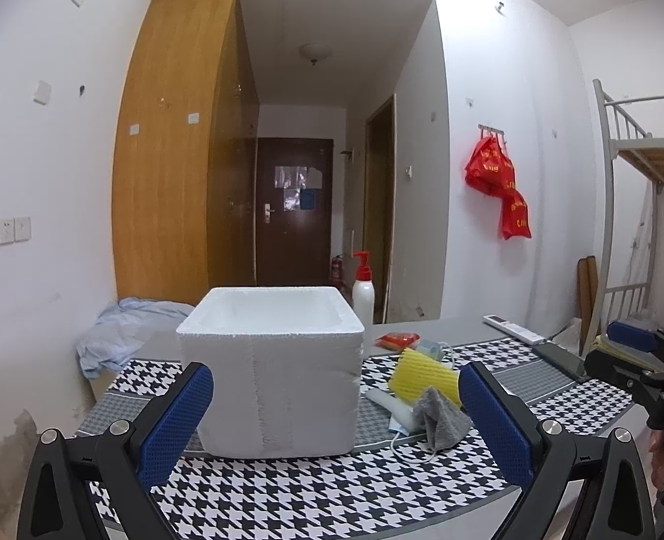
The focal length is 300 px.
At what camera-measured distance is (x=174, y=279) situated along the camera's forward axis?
143.3 centimetres

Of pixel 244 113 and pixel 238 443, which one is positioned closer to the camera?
pixel 238 443

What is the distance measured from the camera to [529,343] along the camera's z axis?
560mm

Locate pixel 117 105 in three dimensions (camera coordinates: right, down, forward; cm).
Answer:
(-120.5, -93.4, 115.0)

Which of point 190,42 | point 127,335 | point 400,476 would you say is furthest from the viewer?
point 190,42

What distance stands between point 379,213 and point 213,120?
1.998 meters

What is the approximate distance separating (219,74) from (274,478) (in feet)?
5.866

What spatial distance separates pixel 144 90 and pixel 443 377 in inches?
73.31

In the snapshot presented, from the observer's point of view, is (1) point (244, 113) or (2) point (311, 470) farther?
(1) point (244, 113)

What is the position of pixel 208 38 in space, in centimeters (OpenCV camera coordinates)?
(-69.9, -131.3, 119.2)

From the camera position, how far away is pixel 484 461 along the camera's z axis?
0.860 ft

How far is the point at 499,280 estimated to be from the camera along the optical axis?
1637mm

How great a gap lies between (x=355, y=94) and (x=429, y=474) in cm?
384.9

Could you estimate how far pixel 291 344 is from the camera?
25.8 centimetres

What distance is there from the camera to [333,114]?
3.816m

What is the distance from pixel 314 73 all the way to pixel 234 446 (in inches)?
132.77

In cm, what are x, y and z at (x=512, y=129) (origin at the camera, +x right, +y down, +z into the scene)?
(114.4, -90.1, 147.6)

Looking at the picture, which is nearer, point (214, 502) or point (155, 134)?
point (214, 502)

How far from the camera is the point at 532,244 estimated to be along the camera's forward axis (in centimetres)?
164.4

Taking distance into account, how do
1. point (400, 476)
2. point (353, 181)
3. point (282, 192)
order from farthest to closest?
point (282, 192), point (353, 181), point (400, 476)

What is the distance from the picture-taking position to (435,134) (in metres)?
1.577

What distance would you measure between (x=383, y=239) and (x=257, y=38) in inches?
90.78

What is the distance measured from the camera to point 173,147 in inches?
51.19
